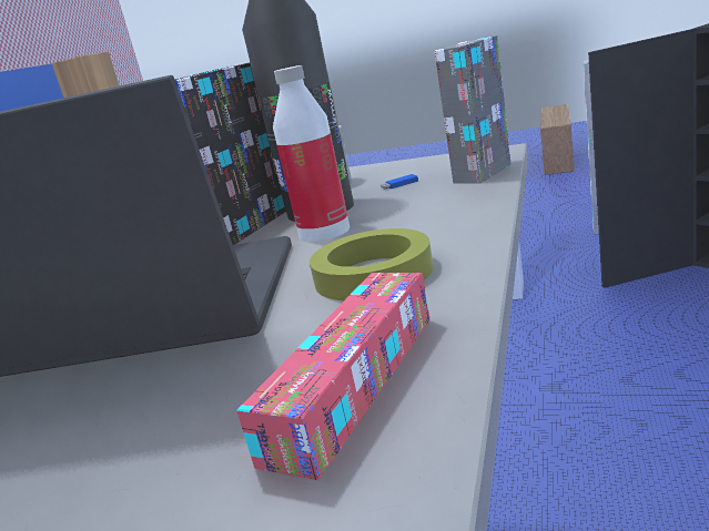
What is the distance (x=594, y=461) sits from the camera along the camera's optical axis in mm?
1429

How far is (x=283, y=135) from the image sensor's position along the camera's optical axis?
2.128 ft

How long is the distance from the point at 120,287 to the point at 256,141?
1.180ft

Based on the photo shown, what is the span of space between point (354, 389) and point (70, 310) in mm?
255

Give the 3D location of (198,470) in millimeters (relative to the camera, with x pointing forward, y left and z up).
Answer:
(342, 87, -114)

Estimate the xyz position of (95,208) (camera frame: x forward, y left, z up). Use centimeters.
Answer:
(42.8, 18.0, 3.9)

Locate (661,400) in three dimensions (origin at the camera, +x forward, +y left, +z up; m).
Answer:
(1.584, -0.777, -0.342)

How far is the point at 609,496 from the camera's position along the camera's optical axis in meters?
1.327

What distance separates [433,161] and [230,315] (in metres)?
0.546

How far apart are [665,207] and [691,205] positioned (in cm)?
10.0

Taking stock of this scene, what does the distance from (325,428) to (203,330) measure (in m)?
0.198

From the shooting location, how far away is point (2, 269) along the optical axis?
0.454 meters

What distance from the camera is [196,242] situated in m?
0.443

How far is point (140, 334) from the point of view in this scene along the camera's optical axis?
1.599ft

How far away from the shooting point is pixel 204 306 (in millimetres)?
474

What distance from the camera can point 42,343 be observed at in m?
0.491

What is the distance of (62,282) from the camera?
1.509ft

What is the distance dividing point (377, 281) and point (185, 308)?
5.96 inches
